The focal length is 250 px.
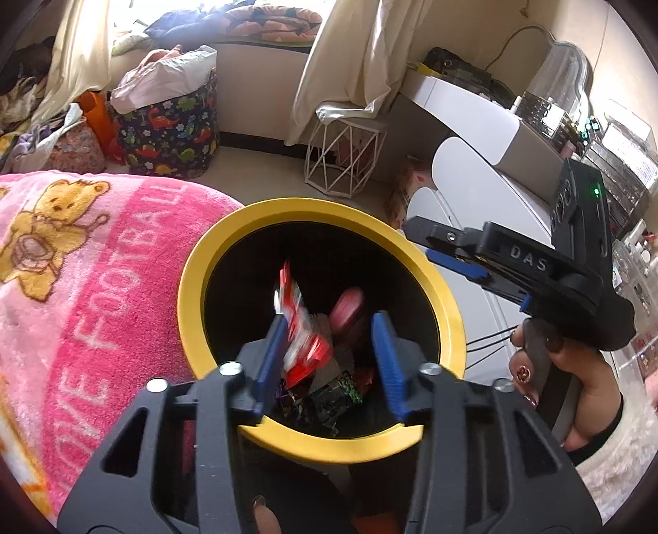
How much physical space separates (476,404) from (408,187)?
1113 mm

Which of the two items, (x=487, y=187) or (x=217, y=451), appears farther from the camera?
(x=487, y=187)

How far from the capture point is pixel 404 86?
0.983m

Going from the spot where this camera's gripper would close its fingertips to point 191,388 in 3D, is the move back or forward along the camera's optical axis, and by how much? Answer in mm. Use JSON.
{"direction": "back", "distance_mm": 59}

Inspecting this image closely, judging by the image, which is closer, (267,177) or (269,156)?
(267,177)

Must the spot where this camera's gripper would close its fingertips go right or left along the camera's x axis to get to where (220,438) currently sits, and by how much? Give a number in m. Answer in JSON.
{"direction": "left", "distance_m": 0.027}

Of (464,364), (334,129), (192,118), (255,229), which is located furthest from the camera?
(334,129)

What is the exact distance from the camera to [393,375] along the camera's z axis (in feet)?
0.262

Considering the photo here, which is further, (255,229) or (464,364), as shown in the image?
(255,229)

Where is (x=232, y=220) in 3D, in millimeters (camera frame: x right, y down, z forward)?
(-94, -40, 231)

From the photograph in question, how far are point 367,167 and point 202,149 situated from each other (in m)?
0.834

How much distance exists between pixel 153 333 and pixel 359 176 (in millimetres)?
1269

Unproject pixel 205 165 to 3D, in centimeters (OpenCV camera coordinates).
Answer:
(-62.4, -48.5, 111.0)

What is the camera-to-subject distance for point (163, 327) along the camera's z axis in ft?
0.600

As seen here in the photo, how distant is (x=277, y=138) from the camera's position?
133.7 centimetres

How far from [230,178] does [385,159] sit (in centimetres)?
84.0

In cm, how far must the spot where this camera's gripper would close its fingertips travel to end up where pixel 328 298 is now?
24.0

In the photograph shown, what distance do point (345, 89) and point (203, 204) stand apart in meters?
1.084

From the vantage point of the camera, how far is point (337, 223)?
0.306 metres

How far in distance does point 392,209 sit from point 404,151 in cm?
39.4

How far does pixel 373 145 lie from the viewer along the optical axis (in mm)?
1128

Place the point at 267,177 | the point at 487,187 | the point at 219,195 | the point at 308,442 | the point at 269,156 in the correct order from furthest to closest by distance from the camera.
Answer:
the point at 269,156
the point at 267,177
the point at 487,187
the point at 219,195
the point at 308,442

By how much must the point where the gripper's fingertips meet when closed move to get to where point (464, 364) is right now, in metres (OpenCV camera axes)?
(0.133, 0.066, 0.076)

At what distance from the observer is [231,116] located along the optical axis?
1.190 meters

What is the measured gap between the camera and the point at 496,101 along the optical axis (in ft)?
2.535

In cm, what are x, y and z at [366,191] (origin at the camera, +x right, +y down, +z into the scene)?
(20.9, -39.2, 136.6)

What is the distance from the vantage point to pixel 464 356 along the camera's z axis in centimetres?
21.3
